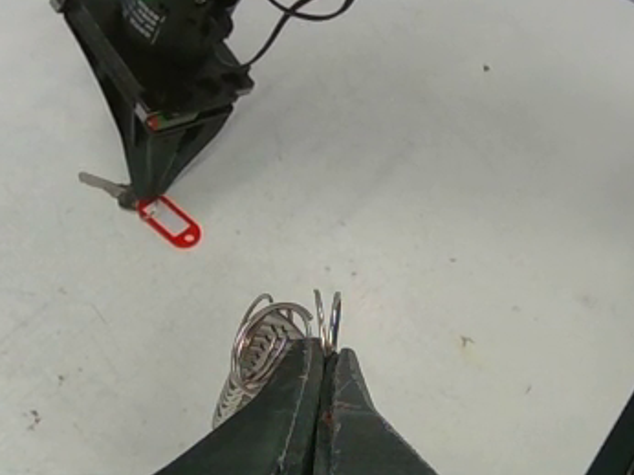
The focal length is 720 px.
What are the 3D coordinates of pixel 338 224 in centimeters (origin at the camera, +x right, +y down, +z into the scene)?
(1.5, -0.9, 49.9)

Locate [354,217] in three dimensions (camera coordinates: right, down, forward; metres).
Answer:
(0.027, -0.014, 0.505)

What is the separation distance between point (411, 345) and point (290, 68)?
24.7 centimetres

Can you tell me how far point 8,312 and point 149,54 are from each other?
0.174 metres

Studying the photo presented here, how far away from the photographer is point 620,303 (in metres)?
0.497

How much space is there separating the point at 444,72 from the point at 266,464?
0.551m

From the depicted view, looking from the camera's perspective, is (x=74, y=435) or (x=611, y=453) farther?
(x=611, y=453)

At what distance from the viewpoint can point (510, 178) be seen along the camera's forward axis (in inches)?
21.45

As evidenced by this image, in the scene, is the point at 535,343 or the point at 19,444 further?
the point at 535,343

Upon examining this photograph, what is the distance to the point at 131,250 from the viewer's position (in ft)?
1.529

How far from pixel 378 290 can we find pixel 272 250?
0.247ft

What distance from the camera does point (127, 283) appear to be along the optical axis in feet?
1.486

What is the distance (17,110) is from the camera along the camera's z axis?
0.514m

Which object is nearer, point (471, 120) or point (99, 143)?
point (99, 143)

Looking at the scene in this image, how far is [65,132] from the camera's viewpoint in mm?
510

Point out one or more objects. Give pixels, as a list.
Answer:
- silvery coils [264, 349]

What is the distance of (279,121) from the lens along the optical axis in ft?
1.779

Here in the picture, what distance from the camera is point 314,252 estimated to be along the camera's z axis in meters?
0.484
